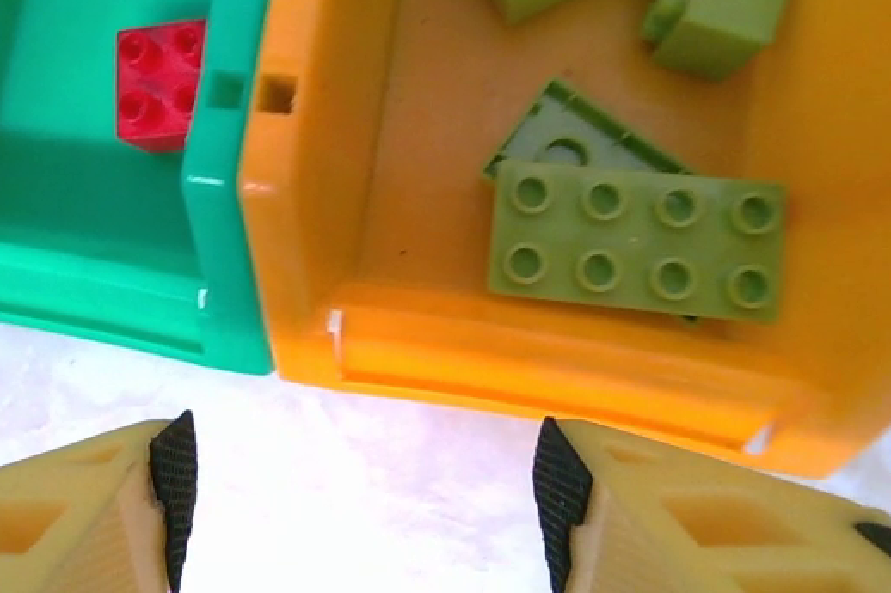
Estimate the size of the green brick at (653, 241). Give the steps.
Real size: about 6.2 cm
Opposite edges: (492, 228), (782, 253)
Size in the image = sqrt((782 - 492)^2 + (253 - 228)^2) = 291 px
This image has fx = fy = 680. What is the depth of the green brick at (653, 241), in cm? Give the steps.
Depth = focal length * real size / size in the image = 680 * 6.2 / 291 = 14.5 cm
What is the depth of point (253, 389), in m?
0.192
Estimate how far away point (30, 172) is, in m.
0.208
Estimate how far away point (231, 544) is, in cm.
18.9
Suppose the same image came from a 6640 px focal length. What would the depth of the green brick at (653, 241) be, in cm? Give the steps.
Depth = focal length * real size / size in the image = 6640 * 6.2 / 291 = 141.5 cm
